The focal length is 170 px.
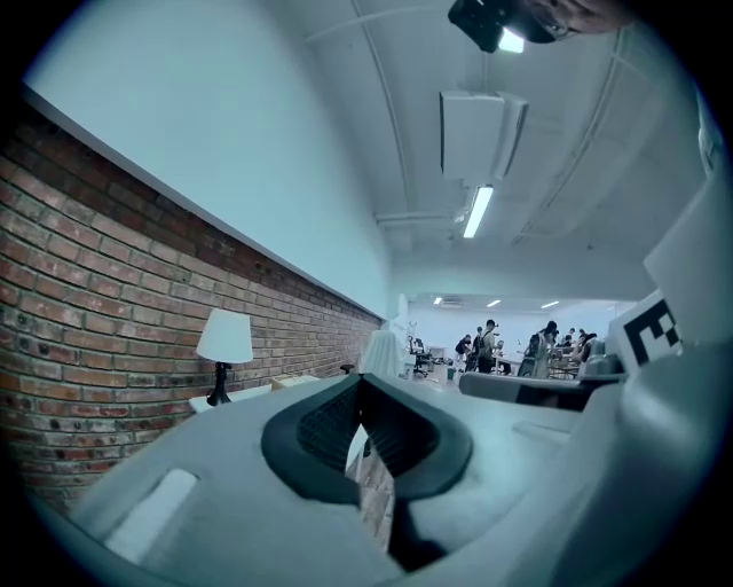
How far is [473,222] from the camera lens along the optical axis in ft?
7.428

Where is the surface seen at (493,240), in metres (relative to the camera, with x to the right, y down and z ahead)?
(2.891, -1.127, 3.217)

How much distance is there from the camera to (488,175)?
1.411 m

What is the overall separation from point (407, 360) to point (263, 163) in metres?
2.216

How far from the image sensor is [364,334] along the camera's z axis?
8.829ft

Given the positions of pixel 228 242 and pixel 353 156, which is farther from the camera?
pixel 353 156

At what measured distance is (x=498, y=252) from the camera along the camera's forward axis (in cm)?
321.4

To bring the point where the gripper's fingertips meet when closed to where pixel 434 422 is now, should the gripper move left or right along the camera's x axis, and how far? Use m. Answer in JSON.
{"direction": "right", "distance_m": 0.018}

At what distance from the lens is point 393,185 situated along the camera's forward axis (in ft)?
7.291

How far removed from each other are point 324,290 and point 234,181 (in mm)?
1103

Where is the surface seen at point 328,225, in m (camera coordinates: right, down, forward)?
(-0.263, -0.506, 1.268)

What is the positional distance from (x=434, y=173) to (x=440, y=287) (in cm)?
223.9

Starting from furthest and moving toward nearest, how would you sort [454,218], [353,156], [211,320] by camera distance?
[454,218], [353,156], [211,320]

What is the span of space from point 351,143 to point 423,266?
2.850 metres

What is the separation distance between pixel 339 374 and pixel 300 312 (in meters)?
1.045

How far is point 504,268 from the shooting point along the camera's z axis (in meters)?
3.102

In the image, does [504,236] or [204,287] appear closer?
[204,287]

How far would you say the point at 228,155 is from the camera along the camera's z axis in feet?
1.565

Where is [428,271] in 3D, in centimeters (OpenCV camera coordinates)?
(147.1, -44.1, 366.4)

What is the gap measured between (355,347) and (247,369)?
1662 mm

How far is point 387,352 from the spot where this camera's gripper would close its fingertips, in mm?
1923

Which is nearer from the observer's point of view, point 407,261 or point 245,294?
point 245,294

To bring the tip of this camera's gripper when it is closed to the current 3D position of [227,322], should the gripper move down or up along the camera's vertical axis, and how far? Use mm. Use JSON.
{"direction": "down", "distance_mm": 58}

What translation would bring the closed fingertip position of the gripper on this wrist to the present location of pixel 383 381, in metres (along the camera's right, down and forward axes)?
(0.004, -0.001, -0.017)

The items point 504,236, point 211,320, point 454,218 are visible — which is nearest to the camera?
point 211,320

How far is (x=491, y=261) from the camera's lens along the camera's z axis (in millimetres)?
3228

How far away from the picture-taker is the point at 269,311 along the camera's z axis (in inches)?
37.27
